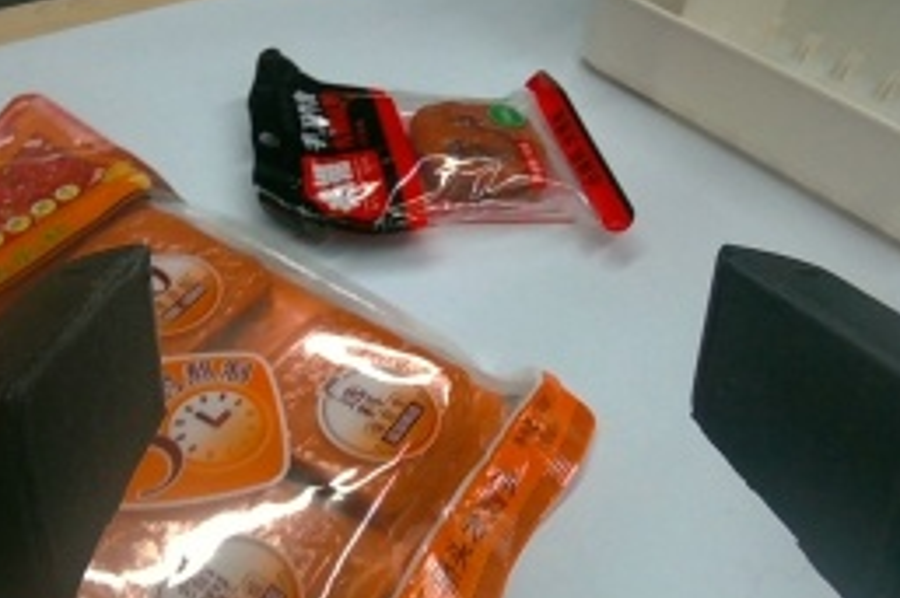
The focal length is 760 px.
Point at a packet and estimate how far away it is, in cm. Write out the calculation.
Pixel: (383, 162)
Edges: (253, 135), (609, 167)
Apparent size = sqrt((609 - 253)^2 + (167 - 135)^2) = 357 px
Actual size ≈ 15.2 cm
Depth = focal length * actual size / apparent size = 760 * 15.2 / 357 = 32.4 cm
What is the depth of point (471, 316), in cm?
28.1
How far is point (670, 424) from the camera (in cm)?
25.7
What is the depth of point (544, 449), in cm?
23.3
